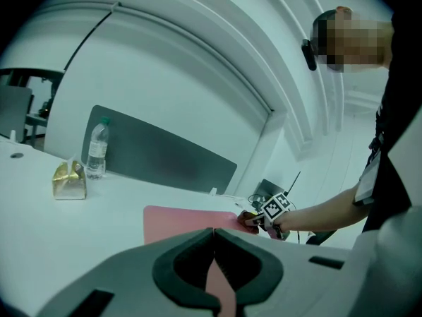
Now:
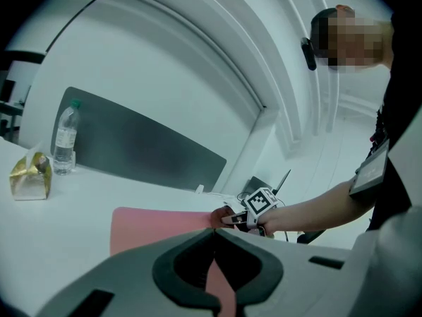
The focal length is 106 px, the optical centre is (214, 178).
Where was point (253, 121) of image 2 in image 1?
[262, 125]
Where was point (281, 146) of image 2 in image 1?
[291, 148]
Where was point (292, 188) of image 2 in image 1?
[304, 190]
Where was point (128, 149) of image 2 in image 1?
[151, 158]
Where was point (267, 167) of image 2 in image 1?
[277, 169]
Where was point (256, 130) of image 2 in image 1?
[265, 133]
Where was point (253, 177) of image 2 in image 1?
[264, 180]
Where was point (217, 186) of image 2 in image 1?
[229, 189]
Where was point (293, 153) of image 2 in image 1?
[304, 154]
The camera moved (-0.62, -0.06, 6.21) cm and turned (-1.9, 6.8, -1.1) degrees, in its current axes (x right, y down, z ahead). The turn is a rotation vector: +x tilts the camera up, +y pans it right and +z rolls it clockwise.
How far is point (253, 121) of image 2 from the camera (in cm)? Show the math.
In image 1: (262, 125)
Lens distortion: too large to triangulate
Depth ≈ 106.8 cm
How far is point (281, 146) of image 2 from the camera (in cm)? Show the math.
In image 1: (291, 148)
Lens distortion: too large to triangulate
Depth ≈ 137.7 cm
